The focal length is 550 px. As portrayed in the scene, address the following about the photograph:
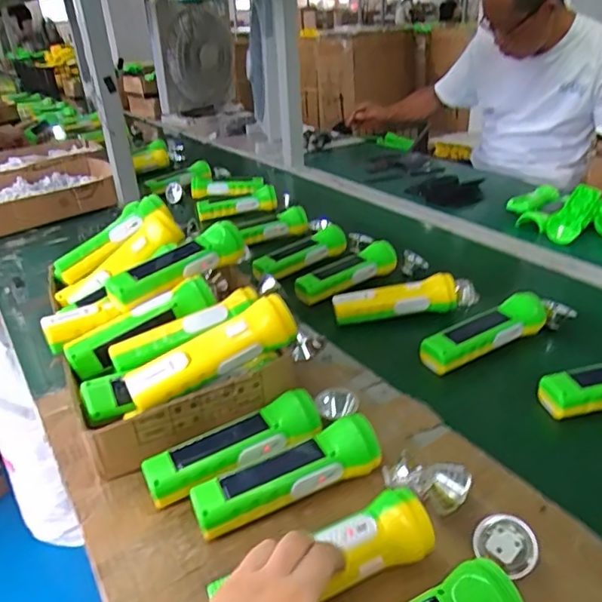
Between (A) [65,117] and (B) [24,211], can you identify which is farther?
(A) [65,117]

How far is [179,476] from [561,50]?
4.821ft

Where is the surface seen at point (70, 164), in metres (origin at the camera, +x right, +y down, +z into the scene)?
(-0.559, -0.331, 1.335)

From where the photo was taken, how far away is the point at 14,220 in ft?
3.608

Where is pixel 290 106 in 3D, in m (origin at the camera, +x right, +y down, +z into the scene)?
(-0.027, -0.477, 1.352)

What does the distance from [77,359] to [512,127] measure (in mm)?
1451

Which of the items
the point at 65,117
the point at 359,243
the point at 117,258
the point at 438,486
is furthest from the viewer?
the point at 65,117

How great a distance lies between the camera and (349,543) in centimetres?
39.3

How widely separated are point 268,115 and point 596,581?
4.529 ft

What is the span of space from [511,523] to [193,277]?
0.394 m

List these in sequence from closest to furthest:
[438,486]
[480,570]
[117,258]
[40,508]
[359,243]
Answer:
[480,570]
[438,486]
[117,258]
[359,243]
[40,508]

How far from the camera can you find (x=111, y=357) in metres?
0.560

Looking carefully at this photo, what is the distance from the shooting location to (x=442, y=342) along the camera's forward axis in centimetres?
64.3

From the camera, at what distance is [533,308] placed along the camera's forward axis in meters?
0.686

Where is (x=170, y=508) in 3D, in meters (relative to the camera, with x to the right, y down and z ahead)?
(-0.113, 0.179, 0.476)

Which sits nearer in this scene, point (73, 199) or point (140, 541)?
point (140, 541)

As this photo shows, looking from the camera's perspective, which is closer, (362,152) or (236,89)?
(362,152)

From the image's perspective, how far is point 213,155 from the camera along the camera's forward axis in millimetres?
1858

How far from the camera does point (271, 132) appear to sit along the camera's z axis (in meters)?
1.550

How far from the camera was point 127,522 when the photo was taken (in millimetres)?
472

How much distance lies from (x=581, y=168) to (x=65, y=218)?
54.44 inches

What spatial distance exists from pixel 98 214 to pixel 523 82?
1170 millimetres

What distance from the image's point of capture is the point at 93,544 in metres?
0.457
